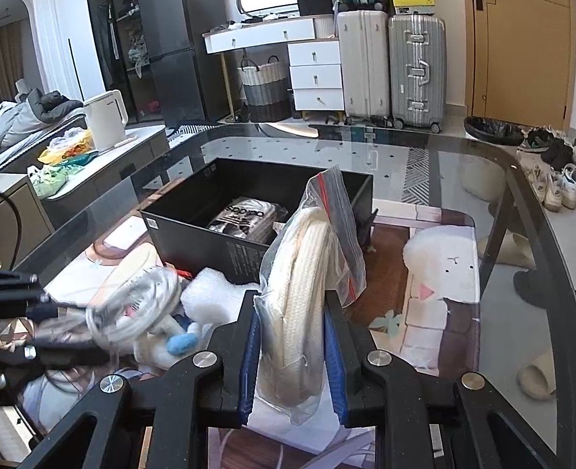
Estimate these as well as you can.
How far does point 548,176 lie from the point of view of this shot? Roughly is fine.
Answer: I'd estimate 1.0 m.
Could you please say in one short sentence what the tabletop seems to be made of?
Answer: The tabletop seems to be made of clear glass.
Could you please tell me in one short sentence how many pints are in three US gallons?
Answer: There are 24 US pints in three US gallons.
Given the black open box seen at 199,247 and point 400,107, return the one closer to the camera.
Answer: The black open box seen at 199,247 is closest.
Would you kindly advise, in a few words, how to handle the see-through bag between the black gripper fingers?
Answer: Grip gently; avoid tearing the plastic.
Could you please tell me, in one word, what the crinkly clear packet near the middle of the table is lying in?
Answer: Box
